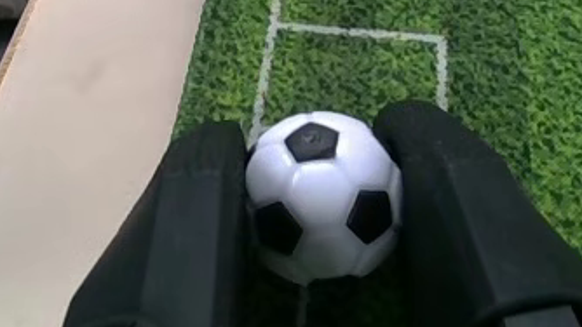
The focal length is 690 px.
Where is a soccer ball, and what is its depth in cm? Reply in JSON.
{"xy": [321, 178], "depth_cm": 7.9}
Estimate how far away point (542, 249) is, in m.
0.063
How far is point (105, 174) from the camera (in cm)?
10.6
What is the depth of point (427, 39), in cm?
11.8
